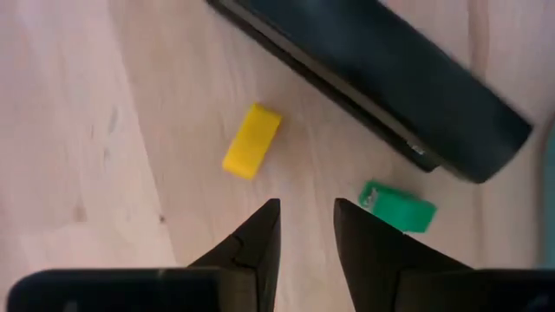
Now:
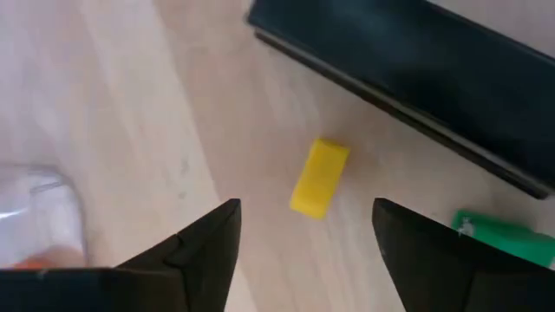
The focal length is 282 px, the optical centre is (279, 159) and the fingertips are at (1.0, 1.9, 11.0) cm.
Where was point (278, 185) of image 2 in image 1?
[211, 146]
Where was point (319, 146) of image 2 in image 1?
[254, 112]
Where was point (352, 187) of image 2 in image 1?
[281, 152]
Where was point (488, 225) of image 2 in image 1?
[389, 194]
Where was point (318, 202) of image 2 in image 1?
[250, 164]
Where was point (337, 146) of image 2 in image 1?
[271, 112]
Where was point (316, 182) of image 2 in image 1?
[249, 145]
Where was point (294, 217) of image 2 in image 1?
[224, 177]
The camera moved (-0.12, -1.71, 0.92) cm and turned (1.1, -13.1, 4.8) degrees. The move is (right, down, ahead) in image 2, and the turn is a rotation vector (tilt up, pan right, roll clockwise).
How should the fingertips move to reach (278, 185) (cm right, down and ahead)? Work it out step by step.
In image 1: (211, 146)
Lens distortion: small
Without the rotation = (211, 146) rotated by (-1.1, 13.1, -4.8) degrees = (276, 155)
Parallax in y = 155 - 185 = -30 px
Pixels from centre = 155 - 159 = -4 px
Depth = (focal length * move down - pixels from centre * move ahead) / parallax = (282 * (-1.71) - (-4) * 0.92) / (-30) = (-482.22 - (-3.68)) / (-30) = -478.54 / (-30) = 16.0 cm
Right of the camera = (x - centre x) * depth / focal length = (278 - 279) * 16.0 / 282 = -0.1 cm
Down from the camera = (y - centre y) * depth / focal length = (185 - 159) * 16.0 / 282 = 1.5 cm
Offset = (right, down, depth) - fingertips = (-0.1, 1.5, 16.0) - (1.0, 1.9, 11.0) = (-1.1, -0.4, 5.0) cm
If I closed now, would that point be between the fingertips? no
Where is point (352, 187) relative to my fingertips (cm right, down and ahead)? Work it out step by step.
In image 1: (281, 152)
Lens distortion: small
Without the rotation = (281, 152) rotated by (-1.1, 13.1, -4.8) degrees = (346, 154)
Parallax in y = 154 - 187 = -33 px
Pixels from centre = 154 - 159 = -5 px
Depth = (focal length * move down - pixels from centre * move ahead) / parallax = (282 * (-1.71) - (-5) * 0.92) / (-33) = (-482.22 - (-4.6)) / (-33) = -477.62 / (-33) = 14.5 cm
Right of the camera = (x - centre x) * depth / focal length = (352 - 279) * 14.5 / 282 = 3.8 cm
Down from the camera = (y - centre y) * depth / focal length = (187 - 159) * 14.5 / 282 = 1.4 cm
Offset = (right, down, depth) - fingertips = (3.8, 1.4, 14.5) - (1.0, 1.9, 11.0) = (2.8, -0.5, 3.5) cm
If I closed now, would that point be between the fingertips? no
